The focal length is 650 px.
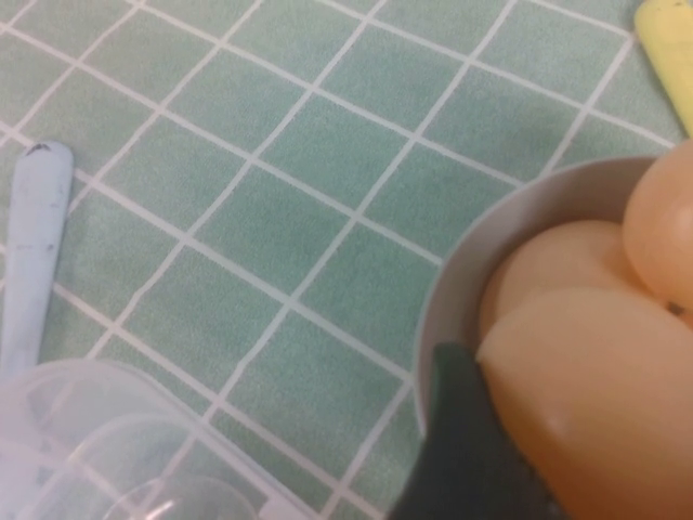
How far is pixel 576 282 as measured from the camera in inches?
6.32

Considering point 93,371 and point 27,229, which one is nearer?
point 93,371

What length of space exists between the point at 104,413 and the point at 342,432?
7.4 cm

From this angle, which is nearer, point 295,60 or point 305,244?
point 305,244

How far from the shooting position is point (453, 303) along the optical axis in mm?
180

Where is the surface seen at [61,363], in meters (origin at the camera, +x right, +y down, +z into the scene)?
(-0.089, 0.031, 0.213)

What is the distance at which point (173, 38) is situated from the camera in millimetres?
274

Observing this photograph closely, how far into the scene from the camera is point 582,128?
228 millimetres

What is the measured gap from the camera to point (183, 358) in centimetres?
21.2

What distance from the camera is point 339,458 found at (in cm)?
19.1

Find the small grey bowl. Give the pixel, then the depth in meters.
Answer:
(454, 285), 0.179 meters

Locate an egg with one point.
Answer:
(598, 417)

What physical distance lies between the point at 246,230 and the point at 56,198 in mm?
71

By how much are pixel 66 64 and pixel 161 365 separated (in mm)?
144

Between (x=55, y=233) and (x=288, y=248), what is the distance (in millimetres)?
84

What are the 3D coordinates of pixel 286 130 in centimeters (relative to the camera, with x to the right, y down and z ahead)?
(-1.9, -5.2, 24.6)

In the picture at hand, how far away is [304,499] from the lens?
187 mm

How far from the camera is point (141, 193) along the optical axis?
24.2cm
